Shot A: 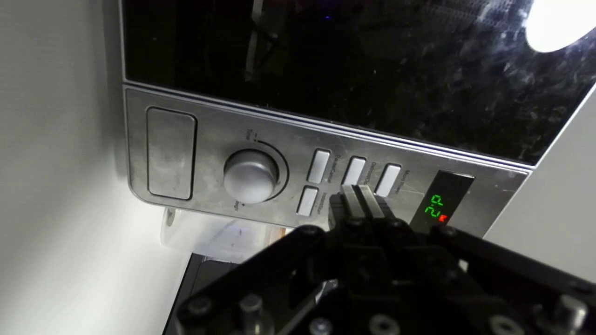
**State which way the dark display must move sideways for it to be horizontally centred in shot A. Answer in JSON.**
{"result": "left"}

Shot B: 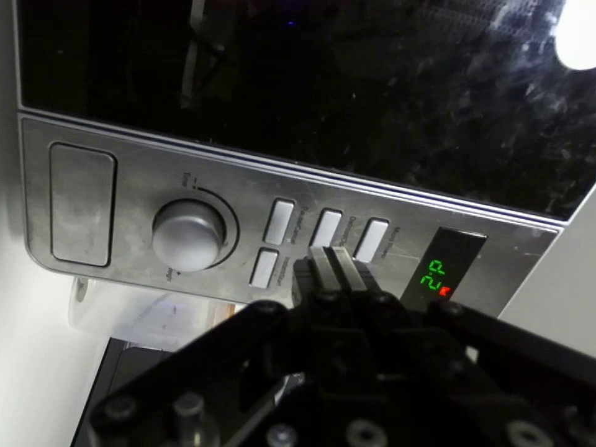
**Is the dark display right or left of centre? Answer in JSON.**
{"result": "right"}

